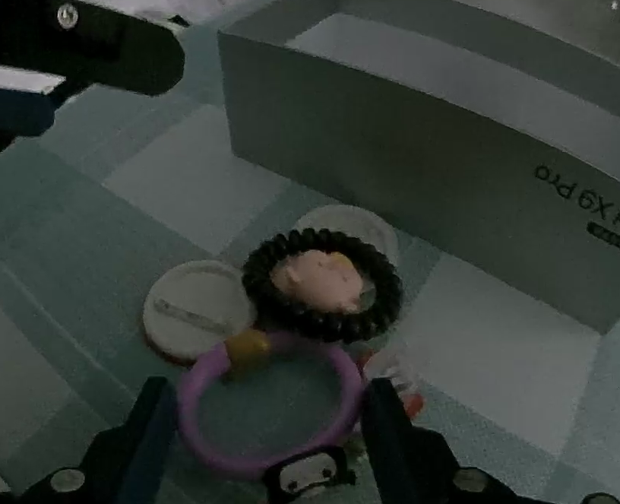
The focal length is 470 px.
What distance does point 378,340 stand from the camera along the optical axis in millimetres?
152

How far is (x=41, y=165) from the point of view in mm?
205

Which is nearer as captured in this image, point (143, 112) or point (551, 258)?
point (551, 258)

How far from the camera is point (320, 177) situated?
189 millimetres

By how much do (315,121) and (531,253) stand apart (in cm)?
9.1

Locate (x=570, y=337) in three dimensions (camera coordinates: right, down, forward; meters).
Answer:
(0.097, 0.031, 0.152)

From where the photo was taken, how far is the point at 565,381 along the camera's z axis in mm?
141

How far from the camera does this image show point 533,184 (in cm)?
13.4

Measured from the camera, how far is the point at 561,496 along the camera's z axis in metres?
0.116

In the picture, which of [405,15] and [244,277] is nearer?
[244,277]

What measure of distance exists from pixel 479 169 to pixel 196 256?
0.106 meters

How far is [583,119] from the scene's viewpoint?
191 millimetres

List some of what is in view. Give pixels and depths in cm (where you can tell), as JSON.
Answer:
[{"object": "purple ring", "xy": [206, 447]}, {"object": "desk", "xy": [601, 424], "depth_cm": 13.1}]

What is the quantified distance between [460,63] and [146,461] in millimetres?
217

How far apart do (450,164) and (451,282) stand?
4.4 cm

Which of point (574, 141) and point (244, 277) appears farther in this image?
point (574, 141)

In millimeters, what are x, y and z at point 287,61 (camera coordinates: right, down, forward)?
(-7, -67, 156)

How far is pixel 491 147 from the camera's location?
0.134 meters
